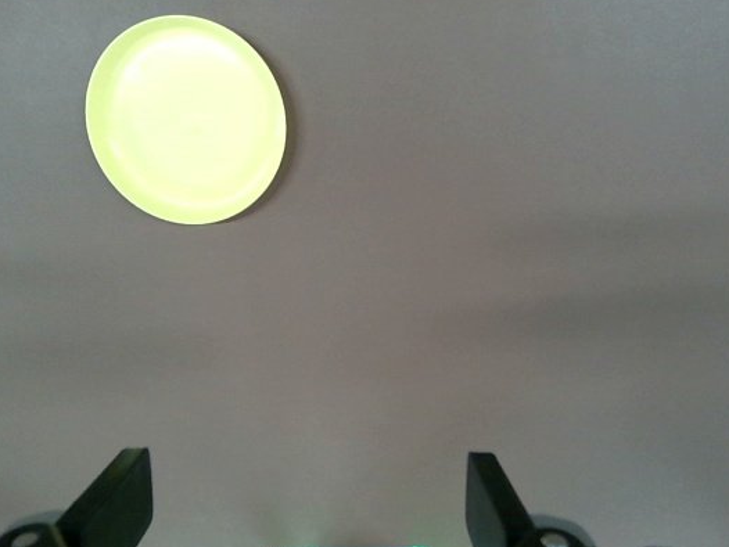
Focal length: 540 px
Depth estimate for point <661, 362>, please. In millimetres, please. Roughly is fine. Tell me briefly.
Around 567 millimetres.
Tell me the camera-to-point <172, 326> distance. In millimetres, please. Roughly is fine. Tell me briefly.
Around 560 millimetres.
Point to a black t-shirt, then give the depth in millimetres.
I can't spot any black t-shirt.
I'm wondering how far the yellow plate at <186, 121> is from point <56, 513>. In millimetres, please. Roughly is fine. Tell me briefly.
Estimated: 498 millimetres.
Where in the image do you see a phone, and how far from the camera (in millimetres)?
There isn't a phone in this view.
